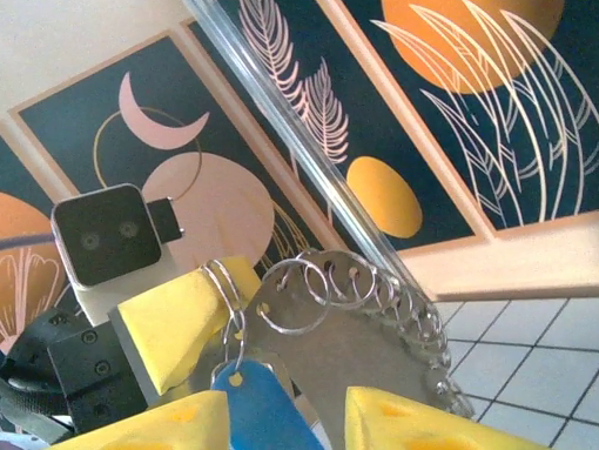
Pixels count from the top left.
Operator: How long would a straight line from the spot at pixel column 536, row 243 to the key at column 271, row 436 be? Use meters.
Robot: roughly 0.657 meters
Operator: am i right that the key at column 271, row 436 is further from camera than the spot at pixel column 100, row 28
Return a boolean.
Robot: false
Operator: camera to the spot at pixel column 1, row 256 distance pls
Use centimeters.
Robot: roughly 69.4 centimeters
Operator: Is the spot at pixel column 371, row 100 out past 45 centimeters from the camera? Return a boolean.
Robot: true
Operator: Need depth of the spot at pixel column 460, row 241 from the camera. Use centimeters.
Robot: roughly 79.7 centimeters
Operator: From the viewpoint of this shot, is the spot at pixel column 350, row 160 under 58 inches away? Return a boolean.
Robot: true
